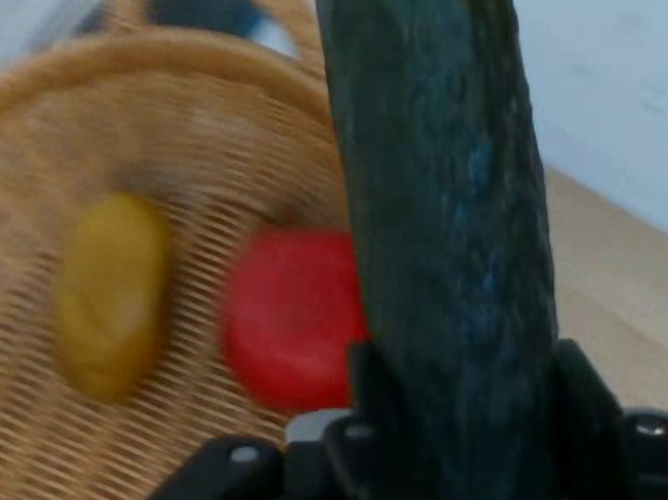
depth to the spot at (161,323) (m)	0.434
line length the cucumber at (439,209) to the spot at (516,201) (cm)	1.2
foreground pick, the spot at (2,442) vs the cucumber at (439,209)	cucumber at (439,209)
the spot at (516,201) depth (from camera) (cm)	15.6
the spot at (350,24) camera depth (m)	0.154
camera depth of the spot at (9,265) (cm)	48.8
